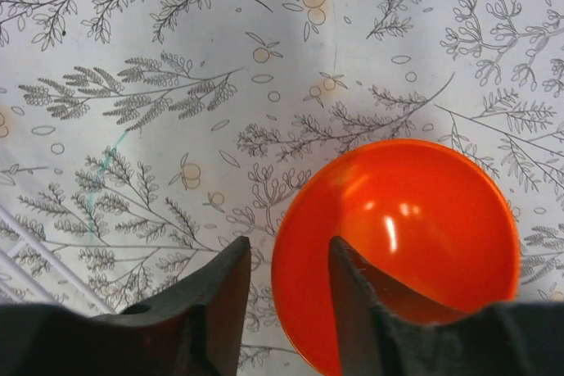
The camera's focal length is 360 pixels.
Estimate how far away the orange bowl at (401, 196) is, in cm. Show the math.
True size ≈ 11.0 cm
Opposite edges: (275, 301), (500, 191)
Size in the image = √((500 - 275)² + (301 - 191)²) = 250 px
Depth = focal length · true size / size in the image = 360 · 11.0 / 250 = 15.8 cm
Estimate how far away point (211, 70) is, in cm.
18.8
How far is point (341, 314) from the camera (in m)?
0.11
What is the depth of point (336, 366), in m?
0.16
